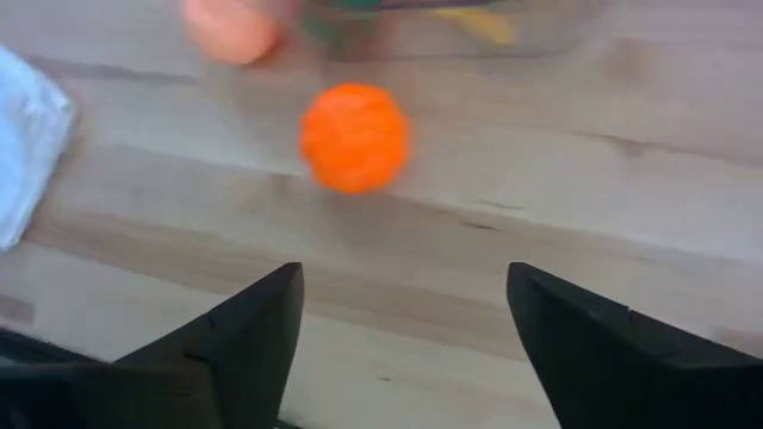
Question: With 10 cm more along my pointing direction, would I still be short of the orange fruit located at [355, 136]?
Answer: no

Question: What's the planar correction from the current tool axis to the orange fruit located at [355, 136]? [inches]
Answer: left by 0.8 in; up by 1.1 in

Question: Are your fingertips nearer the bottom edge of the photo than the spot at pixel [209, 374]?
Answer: no

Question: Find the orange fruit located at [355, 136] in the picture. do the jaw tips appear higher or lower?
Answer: lower

